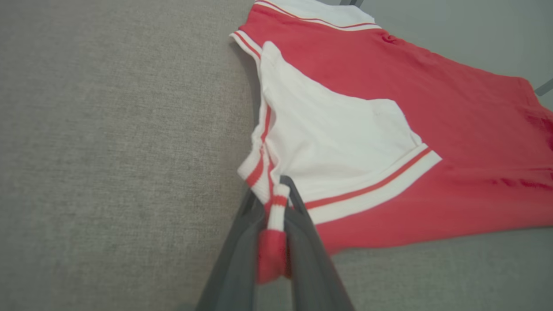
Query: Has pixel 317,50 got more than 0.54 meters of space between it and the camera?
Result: nope
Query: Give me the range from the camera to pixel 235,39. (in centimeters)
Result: 18.5 centimeters
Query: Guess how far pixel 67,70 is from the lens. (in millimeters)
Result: 132 millimeters
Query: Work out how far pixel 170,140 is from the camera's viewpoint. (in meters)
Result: 0.126 meters
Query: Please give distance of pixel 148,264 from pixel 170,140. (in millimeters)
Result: 67 millimeters
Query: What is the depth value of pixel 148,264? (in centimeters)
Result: 9.3 centimeters
